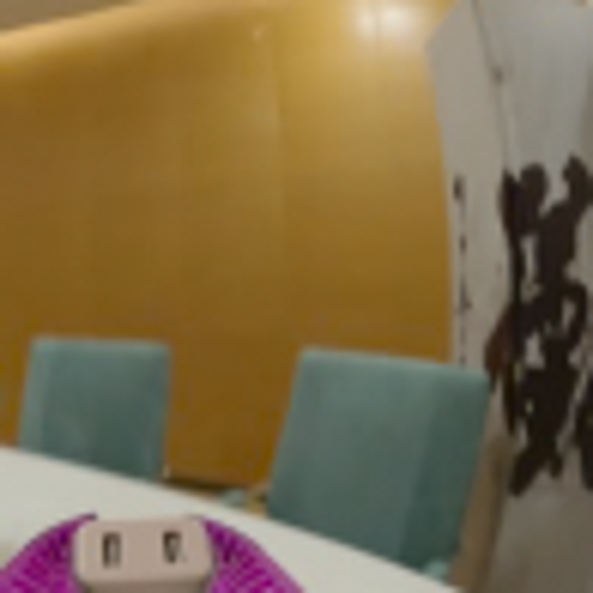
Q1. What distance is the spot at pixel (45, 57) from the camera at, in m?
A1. around 2.66 metres

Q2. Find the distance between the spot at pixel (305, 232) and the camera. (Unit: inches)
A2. around 97 inches

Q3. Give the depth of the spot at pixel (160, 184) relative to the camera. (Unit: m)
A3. around 2.62 metres

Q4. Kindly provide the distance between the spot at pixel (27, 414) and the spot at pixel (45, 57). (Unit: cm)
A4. around 226 centimetres

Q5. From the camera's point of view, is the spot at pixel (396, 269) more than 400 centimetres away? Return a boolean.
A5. false

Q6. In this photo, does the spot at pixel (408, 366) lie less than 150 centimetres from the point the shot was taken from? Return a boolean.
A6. true

